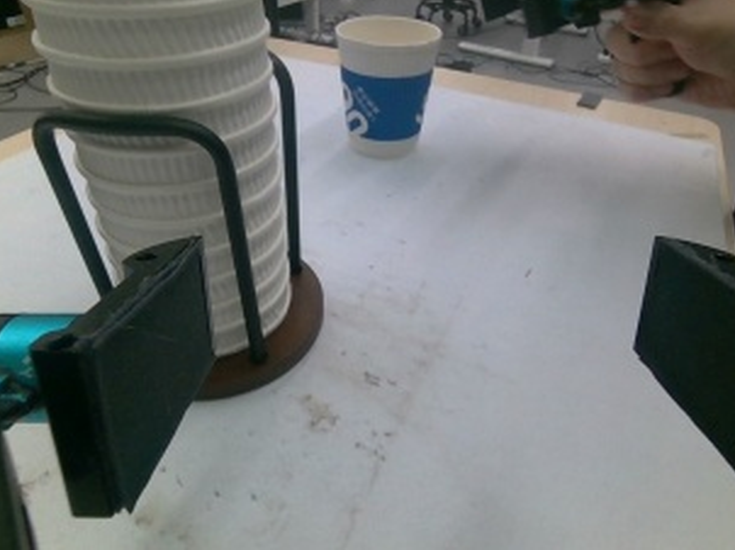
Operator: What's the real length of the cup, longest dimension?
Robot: Around 0.11 m.
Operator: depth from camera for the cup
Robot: Around 0.38 m.
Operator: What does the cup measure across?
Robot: Around 0.06 m.
